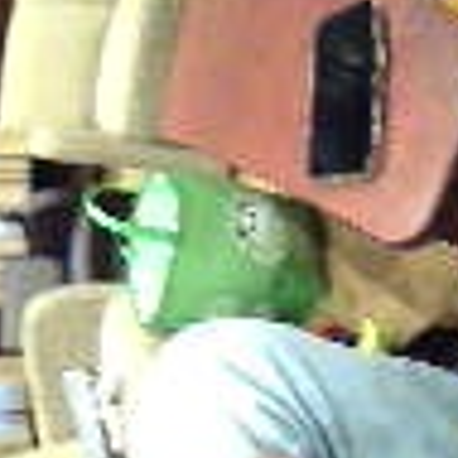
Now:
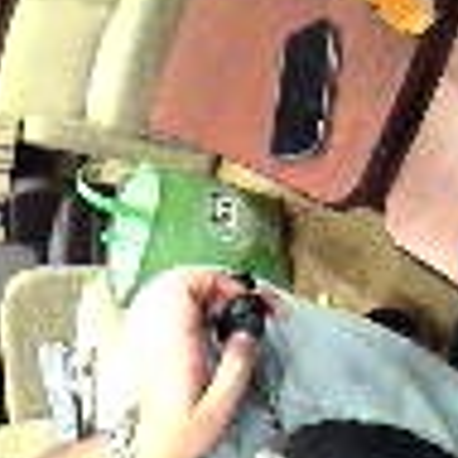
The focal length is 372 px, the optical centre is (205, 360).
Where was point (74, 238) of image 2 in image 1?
[96, 246]
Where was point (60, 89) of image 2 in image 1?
[66, 97]
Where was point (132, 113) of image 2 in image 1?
[145, 118]
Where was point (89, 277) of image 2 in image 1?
[111, 297]
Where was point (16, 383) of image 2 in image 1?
[45, 405]
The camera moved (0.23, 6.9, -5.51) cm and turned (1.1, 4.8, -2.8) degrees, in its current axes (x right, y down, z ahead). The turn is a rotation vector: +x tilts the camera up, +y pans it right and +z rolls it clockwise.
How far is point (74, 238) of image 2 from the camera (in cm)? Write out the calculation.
In image 1: (96, 246)
Lens distortion: too large to triangulate
Depth ~ 157.1 cm
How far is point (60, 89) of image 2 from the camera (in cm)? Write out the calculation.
In image 1: (66, 97)
Lens distortion: too large to triangulate
Depth ~ 125.2 cm
